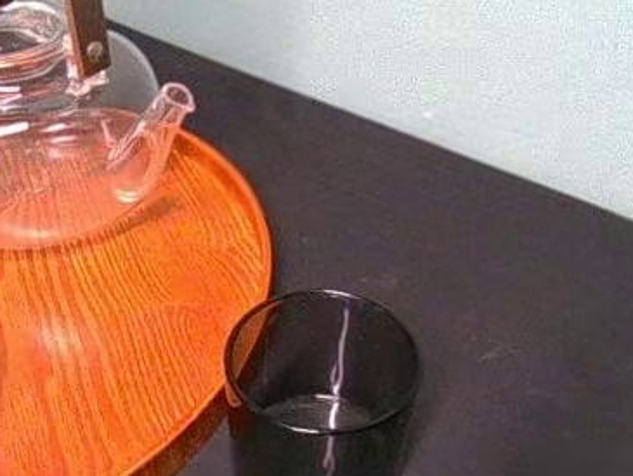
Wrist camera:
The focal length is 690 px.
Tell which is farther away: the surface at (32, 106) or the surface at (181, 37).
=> The surface at (181, 37)
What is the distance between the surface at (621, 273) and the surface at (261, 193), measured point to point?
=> About 8.0in
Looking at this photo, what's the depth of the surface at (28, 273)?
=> About 13.2in
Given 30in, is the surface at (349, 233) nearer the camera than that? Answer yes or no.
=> Yes
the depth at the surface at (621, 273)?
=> About 14.0in
